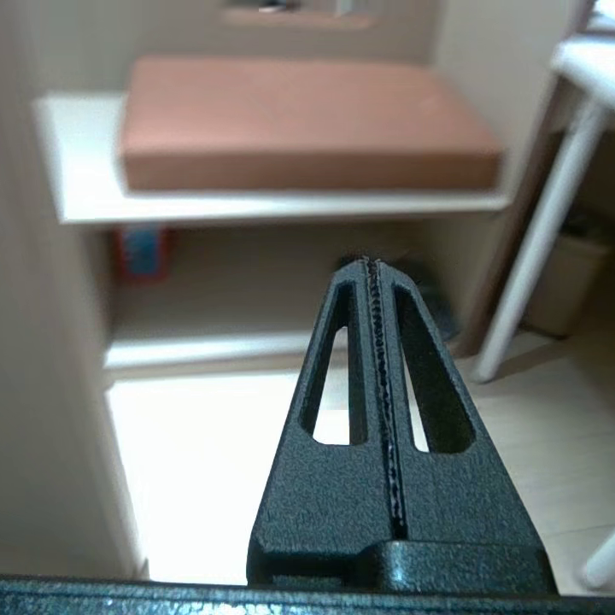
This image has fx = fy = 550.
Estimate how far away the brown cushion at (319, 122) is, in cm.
106.6
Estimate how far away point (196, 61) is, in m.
1.19
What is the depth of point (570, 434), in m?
1.19
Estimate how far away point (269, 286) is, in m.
1.35
